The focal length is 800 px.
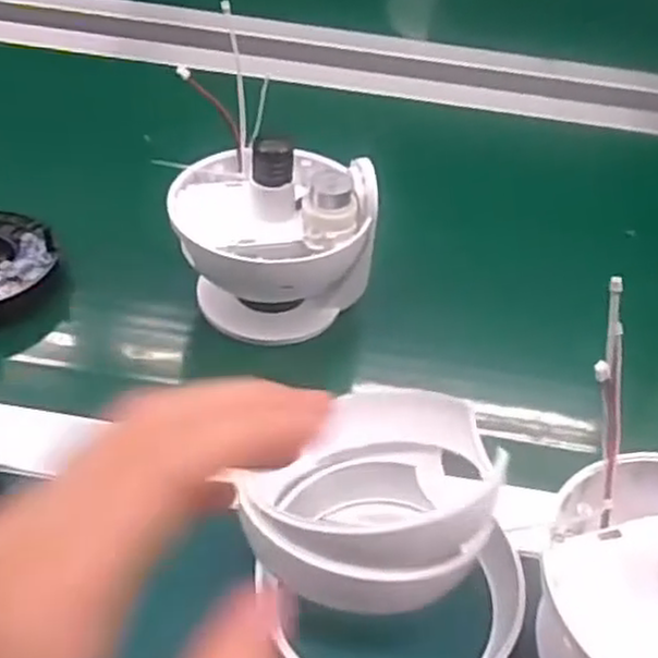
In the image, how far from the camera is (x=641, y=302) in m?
0.99

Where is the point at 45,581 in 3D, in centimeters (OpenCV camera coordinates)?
(-5.1, 4.6, 14.8)

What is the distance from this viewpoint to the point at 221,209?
469 millimetres

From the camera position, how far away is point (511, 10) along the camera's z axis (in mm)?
1048

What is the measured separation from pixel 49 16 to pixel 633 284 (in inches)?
28.65

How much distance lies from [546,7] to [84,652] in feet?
3.53

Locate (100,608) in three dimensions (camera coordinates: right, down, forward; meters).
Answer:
(-0.042, 0.051, 0.150)

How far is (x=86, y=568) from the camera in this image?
0.490 feet

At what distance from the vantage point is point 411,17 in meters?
1.04

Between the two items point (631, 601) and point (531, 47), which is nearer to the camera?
point (631, 601)

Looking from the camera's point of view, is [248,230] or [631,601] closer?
[631,601]

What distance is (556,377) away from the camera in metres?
1.02

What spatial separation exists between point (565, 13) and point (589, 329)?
1.400 ft

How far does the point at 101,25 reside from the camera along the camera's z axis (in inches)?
29.72

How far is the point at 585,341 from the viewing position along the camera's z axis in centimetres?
100.3

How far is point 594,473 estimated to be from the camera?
0.35 meters

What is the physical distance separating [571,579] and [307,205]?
24.5 cm

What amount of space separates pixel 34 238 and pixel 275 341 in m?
0.17

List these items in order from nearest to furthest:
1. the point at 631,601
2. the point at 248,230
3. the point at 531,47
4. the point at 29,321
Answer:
1. the point at 631,601
2. the point at 248,230
3. the point at 29,321
4. the point at 531,47

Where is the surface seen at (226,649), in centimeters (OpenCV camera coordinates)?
(-2.1, 6.5, 16.5)

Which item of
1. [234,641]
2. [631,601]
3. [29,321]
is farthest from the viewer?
[29,321]

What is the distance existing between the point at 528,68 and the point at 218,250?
468mm
